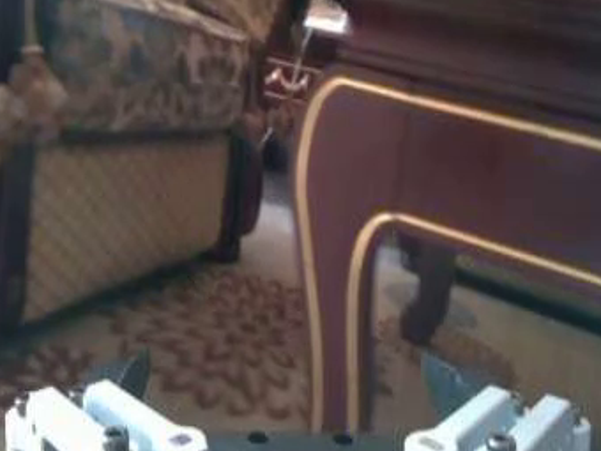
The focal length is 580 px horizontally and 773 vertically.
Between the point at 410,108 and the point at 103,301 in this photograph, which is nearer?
the point at 410,108

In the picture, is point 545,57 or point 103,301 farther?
point 103,301

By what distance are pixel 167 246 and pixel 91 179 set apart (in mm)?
286

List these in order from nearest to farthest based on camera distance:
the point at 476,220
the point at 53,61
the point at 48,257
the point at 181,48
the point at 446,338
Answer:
the point at 476,220
the point at 53,61
the point at 48,257
the point at 181,48
the point at 446,338

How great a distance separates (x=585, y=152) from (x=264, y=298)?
0.85m

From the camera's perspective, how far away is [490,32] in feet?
1.75

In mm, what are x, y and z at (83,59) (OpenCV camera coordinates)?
(-311, -179, 792)

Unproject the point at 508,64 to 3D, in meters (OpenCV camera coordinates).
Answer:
(0.192, -0.113, 0.542)

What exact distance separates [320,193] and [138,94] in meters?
0.41

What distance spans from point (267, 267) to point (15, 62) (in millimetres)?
858

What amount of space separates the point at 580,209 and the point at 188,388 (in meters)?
0.60

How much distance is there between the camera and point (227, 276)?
4.427 ft

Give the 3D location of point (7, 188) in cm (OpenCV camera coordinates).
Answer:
(-39.3, -3.7, 74.1)

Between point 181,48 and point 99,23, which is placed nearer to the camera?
point 99,23

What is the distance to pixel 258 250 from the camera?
1.58 meters

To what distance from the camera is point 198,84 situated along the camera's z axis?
3.385ft

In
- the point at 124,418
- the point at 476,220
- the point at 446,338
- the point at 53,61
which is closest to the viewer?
the point at 124,418

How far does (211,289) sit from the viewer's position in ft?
4.18

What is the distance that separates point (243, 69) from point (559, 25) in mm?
748

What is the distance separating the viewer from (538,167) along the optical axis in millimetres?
546

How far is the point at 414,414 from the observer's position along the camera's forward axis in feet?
3.29

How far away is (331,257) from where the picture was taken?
2.035 feet

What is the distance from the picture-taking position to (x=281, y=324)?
120.2 centimetres
